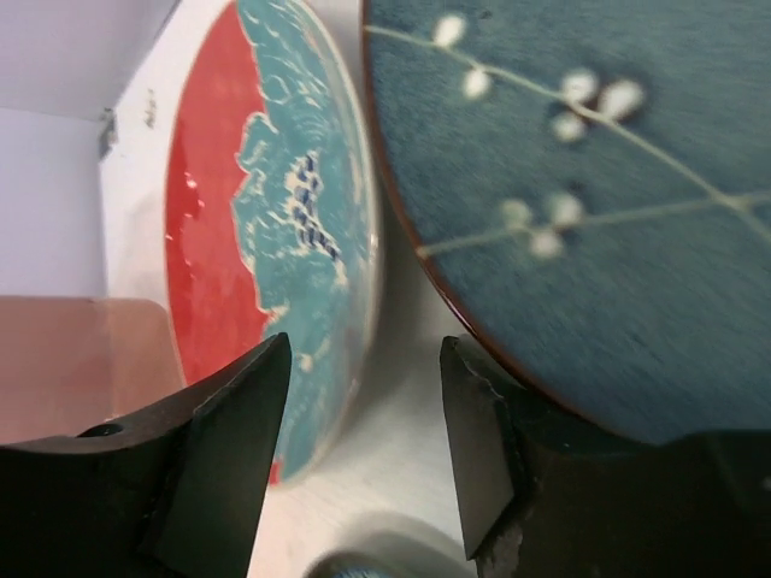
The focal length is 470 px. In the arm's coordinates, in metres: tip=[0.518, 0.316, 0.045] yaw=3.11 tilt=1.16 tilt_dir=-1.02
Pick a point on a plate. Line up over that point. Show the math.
Plate: pixel (574, 151)
Where the gripper would land: (417, 344)
Error right in the image ≈ 0.064 m
Error up in the image ≈ 0.049 m
Image right, in the arm's axes = (cos(yaw), sin(yaw)) = (cos(3.11), sin(3.11)) = (-1.000, 0.032)
Image up, in the arm's axes = (-sin(yaw), cos(yaw)) = (-0.032, -1.000)
Move = error right × image right + error up × image up = 0.064 × (-1.000, 0.032) + 0.049 × (-0.032, -1.000) = (-0.066, -0.047) m
New position = tip + move = (0.518, 0.316) + (-0.066, -0.047) = (0.452, 0.269) m
Distance to move = √((-0.066)² + (-0.047)²) = 0.081 m
Lined up before moving (within 0.02 m)? 0.081 ≥ 0.02, so no
